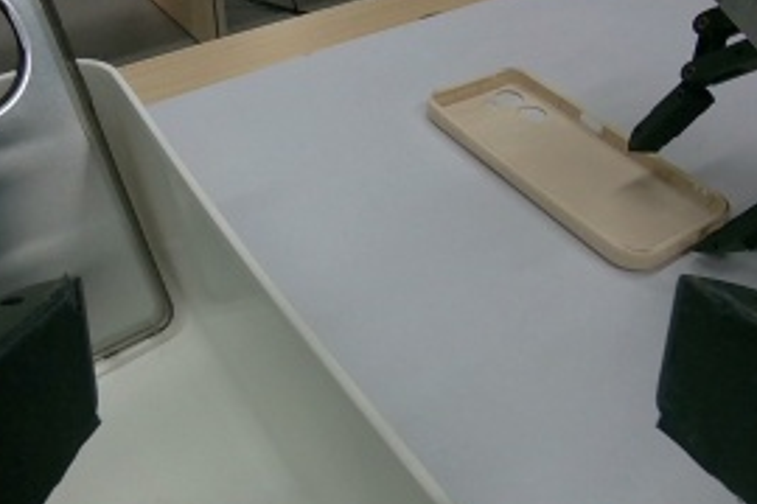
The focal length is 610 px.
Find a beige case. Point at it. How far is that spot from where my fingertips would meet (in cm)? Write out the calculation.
Where the fingertips would meet: at (379, 294), depth ≈ 11.4 cm
Beige case: at (632, 205), depth ≈ 32.4 cm
Forward = object depth − fingertip depth = 32.4 − 11.4 = 21.0 cm
Right of the fingertips ≈ 15.3 cm
Down from the fingertips ≈ -3.4 cm
Straight-line distance = √(forward² + right² + down²) = √(21.0² + 15.3² + (-3.4)²) = 26.2 cm
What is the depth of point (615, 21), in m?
0.484
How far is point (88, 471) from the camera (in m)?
0.217
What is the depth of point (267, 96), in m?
0.402
